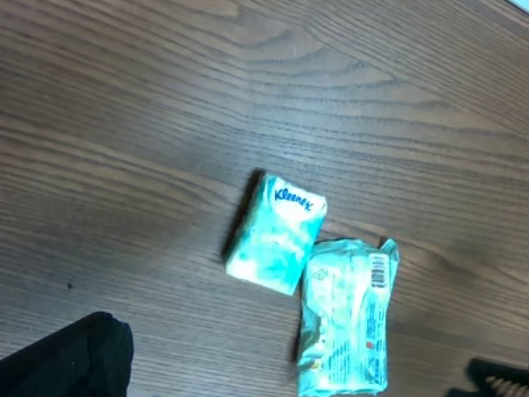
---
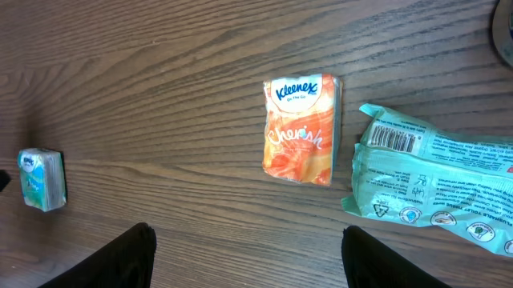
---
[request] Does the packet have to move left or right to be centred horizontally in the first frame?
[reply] left
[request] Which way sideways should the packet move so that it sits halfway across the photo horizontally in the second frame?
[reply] right
